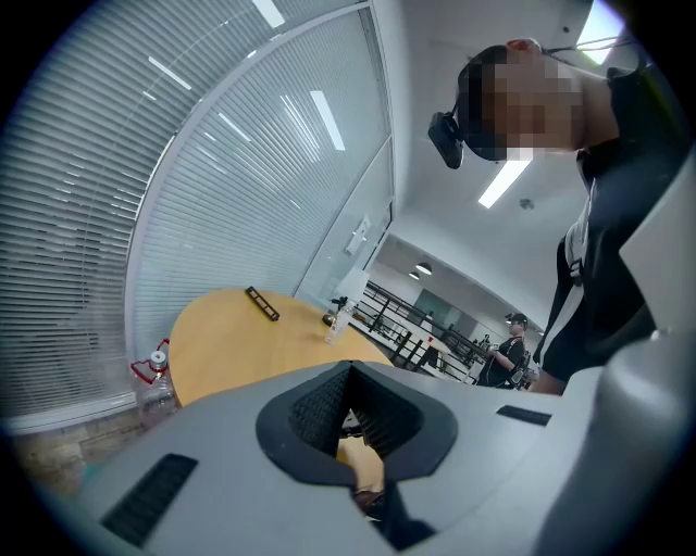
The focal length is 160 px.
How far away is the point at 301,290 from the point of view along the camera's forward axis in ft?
4.493

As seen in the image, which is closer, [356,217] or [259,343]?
[259,343]

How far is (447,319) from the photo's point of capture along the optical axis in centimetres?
488.5

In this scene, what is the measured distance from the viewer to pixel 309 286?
1458 millimetres

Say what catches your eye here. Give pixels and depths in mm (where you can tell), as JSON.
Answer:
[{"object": "small black bar", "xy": [262, 303], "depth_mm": 712}, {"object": "water bottle", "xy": [339, 323]}]

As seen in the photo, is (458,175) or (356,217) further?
(458,175)

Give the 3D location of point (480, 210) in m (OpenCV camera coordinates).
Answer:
(2.319, -1.198, 2.299)

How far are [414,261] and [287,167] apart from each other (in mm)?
4563

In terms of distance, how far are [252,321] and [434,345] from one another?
2241 mm

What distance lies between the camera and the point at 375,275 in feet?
17.279

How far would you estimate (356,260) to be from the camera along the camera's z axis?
2.324m

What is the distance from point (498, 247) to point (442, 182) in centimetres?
184.9

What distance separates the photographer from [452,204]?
2622 mm

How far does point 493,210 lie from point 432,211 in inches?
47.22

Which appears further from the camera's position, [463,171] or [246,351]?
[463,171]

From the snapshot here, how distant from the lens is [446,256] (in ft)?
9.831

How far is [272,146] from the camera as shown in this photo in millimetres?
537

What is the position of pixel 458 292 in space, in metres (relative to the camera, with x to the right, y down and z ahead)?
(3.453, 0.454, 4.559)
